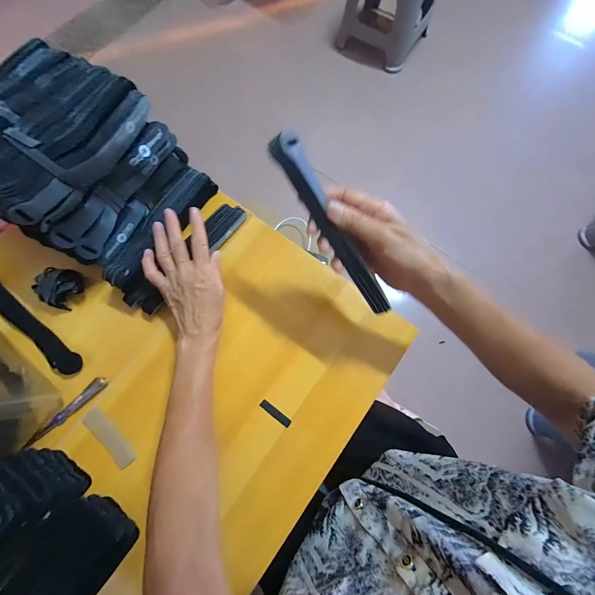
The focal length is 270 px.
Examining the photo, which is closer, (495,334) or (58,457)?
(495,334)

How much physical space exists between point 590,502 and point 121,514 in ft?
1.487

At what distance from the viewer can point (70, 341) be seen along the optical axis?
0.388 metres

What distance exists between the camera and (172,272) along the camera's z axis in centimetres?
34.6

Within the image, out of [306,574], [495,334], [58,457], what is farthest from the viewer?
[58,457]

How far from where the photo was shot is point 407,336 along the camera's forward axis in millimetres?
381

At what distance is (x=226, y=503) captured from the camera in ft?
1.085

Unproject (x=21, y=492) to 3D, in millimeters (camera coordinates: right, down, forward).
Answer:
(-287, 203, 286)

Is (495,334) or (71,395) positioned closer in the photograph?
(495,334)

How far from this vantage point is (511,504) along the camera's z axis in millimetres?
230

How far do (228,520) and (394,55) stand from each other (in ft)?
5.055

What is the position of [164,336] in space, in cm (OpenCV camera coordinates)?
(-19.0, 5.5, 39.5)

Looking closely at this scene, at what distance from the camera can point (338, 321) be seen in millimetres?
394

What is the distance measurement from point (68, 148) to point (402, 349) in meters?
0.481

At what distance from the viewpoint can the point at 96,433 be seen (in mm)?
360

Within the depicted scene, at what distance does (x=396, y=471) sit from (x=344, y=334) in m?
0.176

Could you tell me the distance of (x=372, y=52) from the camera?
3.700 feet

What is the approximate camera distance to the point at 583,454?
0.234 metres

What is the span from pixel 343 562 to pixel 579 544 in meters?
0.208

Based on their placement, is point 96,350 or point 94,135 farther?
point 96,350

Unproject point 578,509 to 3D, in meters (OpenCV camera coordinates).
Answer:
(0.198, 0.150, 0.194)

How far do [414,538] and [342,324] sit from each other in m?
0.233

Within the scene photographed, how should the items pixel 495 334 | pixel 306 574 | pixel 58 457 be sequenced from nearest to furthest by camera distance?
pixel 495 334 < pixel 306 574 < pixel 58 457
